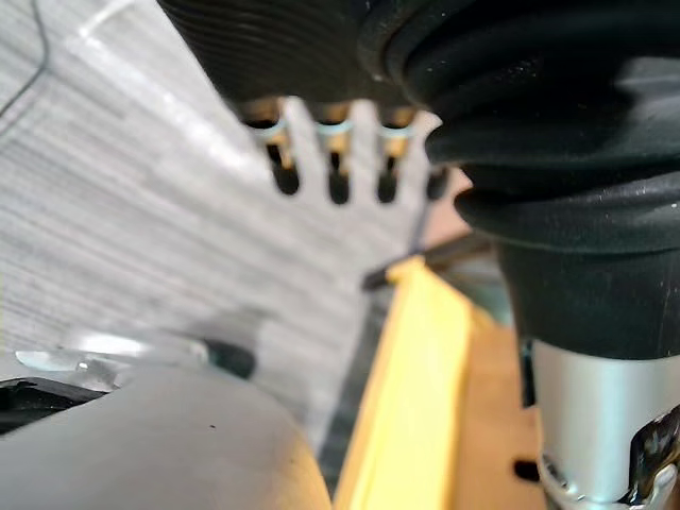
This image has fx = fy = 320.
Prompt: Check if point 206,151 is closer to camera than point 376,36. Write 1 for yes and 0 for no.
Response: 0

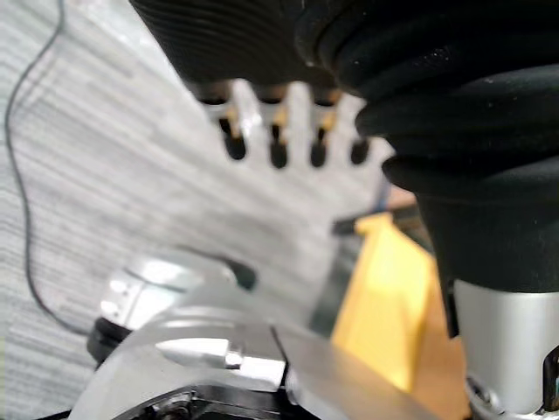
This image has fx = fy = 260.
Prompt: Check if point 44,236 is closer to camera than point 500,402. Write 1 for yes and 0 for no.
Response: 0

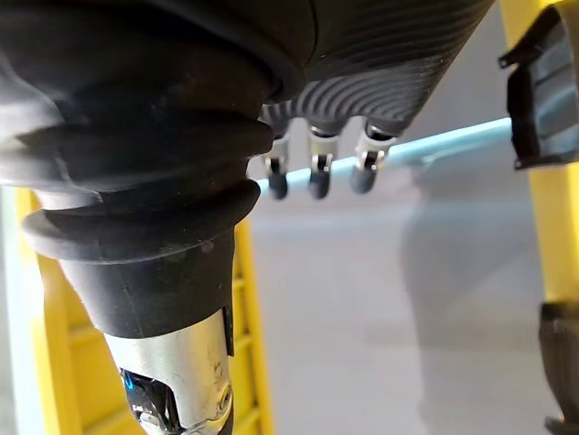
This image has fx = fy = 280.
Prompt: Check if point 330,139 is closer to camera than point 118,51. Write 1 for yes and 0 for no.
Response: 0

